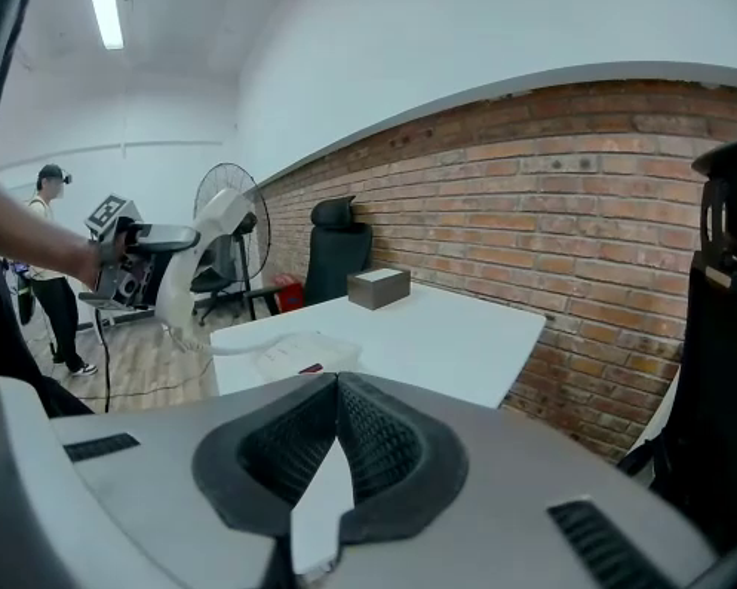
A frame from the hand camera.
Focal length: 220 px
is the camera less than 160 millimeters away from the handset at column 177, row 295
No.

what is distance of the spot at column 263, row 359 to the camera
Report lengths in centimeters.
39.9

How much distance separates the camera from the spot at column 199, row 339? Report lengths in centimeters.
183.5

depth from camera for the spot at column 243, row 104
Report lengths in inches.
76.4

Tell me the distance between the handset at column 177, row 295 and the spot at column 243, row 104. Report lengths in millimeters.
3193

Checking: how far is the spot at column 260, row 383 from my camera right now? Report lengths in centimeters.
40.0

